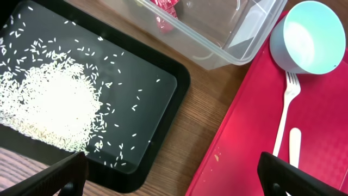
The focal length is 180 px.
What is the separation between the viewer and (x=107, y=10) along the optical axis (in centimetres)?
26.5

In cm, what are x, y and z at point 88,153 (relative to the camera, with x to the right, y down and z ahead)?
(-12.2, 7.9, 25.1)

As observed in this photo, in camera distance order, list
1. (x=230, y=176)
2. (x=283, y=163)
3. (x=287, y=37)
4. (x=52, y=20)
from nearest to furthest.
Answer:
(x=283, y=163) → (x=52, y=20) → (x=230, y=176) → (x=287, y=37)

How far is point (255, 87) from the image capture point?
308 mm

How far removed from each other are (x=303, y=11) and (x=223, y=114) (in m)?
0.223

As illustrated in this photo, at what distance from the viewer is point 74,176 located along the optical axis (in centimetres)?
8.3

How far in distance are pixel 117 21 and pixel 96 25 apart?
1.36 inches

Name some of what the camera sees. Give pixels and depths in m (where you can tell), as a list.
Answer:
- red tray (326, 152): 0.333 m
- bowl (307, 35): 0.329 m
- black tray (158, 109): 0.273 m
- clear tub (228, 33)

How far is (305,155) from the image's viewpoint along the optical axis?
0.324 meters

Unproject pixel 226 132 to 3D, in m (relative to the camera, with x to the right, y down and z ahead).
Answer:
(0.087, 0.057, 0.294)

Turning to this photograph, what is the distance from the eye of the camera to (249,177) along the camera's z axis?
0.300 m

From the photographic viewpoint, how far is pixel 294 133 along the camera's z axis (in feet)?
1.046

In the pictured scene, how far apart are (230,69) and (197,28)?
90mm

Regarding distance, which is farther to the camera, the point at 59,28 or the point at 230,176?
the point at 230,176

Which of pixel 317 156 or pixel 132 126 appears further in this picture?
pixel 317 156

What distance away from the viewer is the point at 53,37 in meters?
0.247

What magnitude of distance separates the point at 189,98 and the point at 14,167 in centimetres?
26.2

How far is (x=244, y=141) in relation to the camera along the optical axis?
30.0cm
